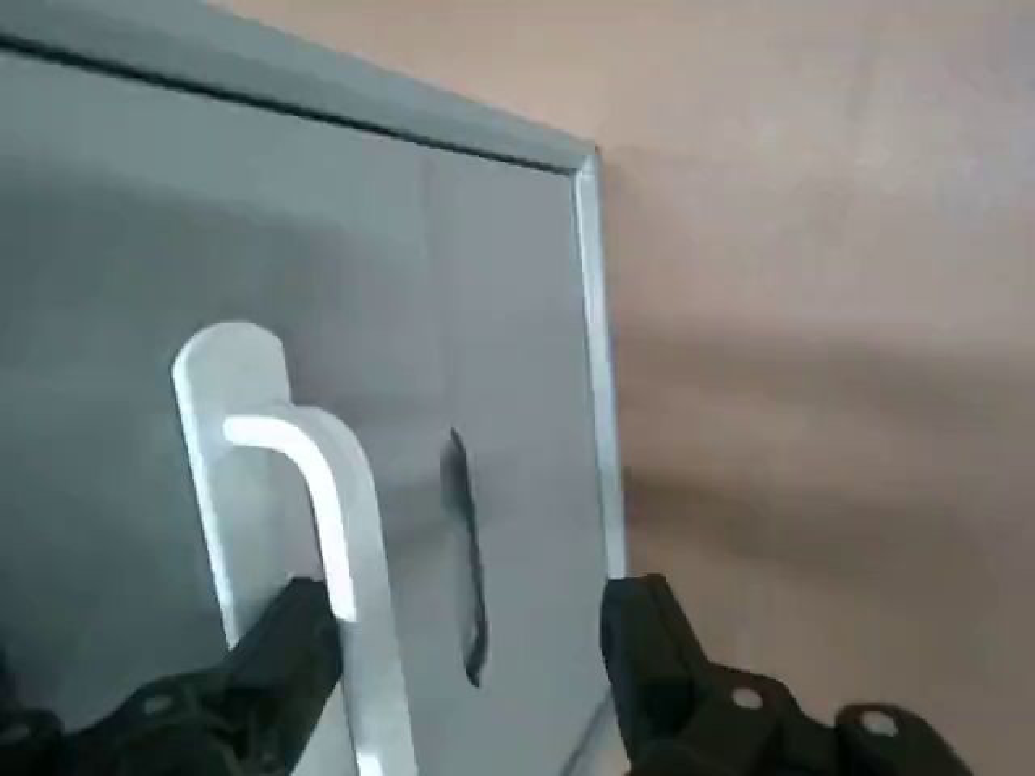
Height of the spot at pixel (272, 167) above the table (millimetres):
225
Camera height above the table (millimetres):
348
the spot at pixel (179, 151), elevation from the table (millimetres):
251
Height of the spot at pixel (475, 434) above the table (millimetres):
144
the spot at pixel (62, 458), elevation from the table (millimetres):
288
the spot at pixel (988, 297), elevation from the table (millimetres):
0
